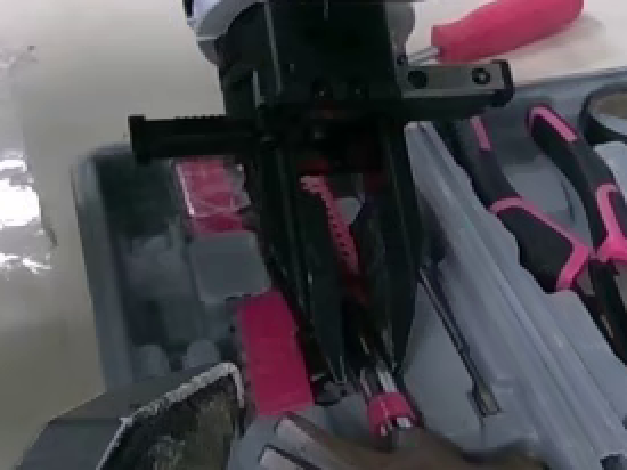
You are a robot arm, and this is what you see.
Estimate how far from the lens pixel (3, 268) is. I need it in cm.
33.2 cm
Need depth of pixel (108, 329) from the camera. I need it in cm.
28.6 cm
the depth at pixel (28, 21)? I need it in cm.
47.1 cm
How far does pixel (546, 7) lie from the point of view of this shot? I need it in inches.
16.8 in
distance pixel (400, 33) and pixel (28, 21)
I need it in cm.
26.3 cm
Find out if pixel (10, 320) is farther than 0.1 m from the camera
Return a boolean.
true
